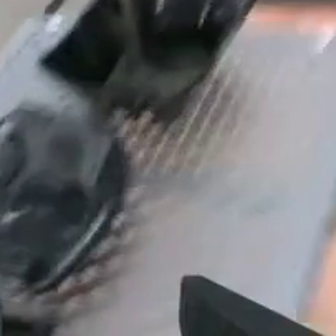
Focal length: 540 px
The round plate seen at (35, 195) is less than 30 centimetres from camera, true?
Yes.
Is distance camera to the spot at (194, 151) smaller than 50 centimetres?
Yes.
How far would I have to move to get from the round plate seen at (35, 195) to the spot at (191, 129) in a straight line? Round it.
Around 9 centimetres.
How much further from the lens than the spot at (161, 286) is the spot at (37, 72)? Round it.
Around 12 centimetres.
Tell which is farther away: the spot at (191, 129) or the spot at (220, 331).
The spot at (191, 129).
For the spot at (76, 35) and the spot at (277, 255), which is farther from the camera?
The spot at (76, 35).
